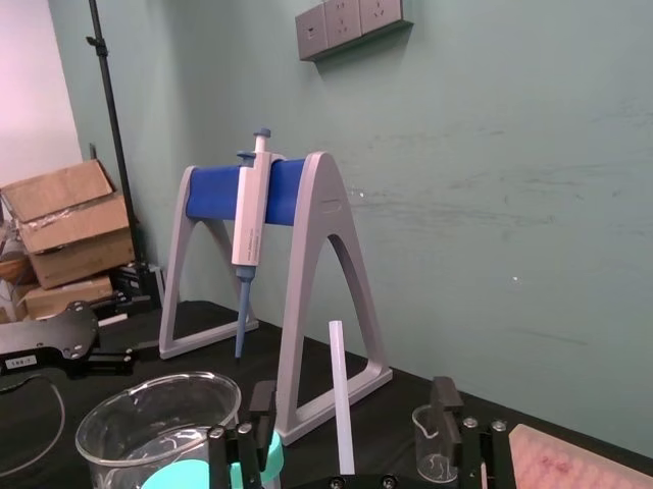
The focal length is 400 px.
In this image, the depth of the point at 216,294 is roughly 57 inches.
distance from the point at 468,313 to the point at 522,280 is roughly 5 inches
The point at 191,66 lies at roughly 48 inches from the camera.
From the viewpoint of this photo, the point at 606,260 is 22 inches away.
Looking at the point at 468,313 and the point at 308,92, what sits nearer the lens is the point at 468,313.
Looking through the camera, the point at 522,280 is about 25 inches away.
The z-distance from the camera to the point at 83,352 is 14 inches.
